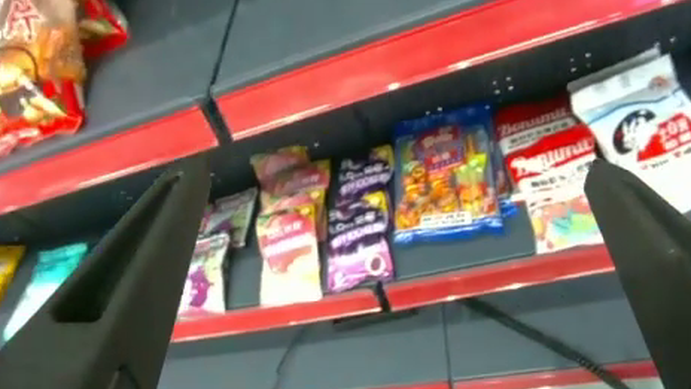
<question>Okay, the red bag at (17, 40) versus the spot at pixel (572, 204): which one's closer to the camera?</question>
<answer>red bag at (17, 40)</answer>
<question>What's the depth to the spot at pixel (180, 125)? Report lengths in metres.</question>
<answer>0.451</answer>
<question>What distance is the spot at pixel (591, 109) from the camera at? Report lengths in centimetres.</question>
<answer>66.9</answer>
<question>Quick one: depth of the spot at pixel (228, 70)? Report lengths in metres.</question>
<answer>0.436</answer>
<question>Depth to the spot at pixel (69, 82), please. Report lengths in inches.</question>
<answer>20.8</answer>
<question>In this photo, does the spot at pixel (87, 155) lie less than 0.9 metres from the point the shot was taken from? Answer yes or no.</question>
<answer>Yes</answer>
